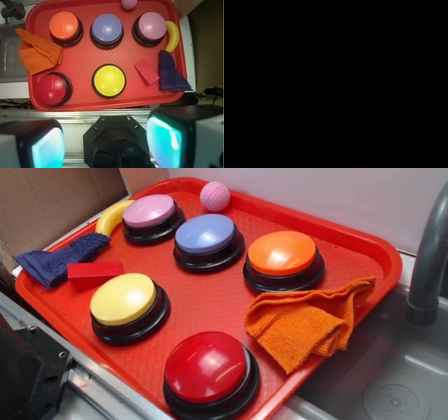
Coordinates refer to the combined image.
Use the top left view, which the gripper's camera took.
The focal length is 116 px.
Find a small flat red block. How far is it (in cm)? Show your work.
Pixel: (147, 71)
Endpoints: (138, 62), (155, 81)
Apparent span = √((155 - 138)² + (81 - 62)²) = 25 px
Actual span ≈ 6.6 cm
Depth = focal length · actual span / apparent span = 116 · 6.6 / 25 = 30.6 cm
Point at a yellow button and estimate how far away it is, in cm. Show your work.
Pixel: (108, 80)
Endpoints: (109, 64), (109, 98)
Apparent span = 98 - 64 = 34 px
Actual span ≈ 8.2 cm
Depth = focal length · actual span / apparent span = 116 · 8.2 / 34 = 28.0 cm
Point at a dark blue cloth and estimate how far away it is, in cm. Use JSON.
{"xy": [172, 72], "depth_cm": 28.9}
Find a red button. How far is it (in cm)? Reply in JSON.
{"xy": [52, 89], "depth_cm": 27.6}
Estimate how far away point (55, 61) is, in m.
0.29
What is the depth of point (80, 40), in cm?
30.9
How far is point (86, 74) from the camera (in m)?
0.31
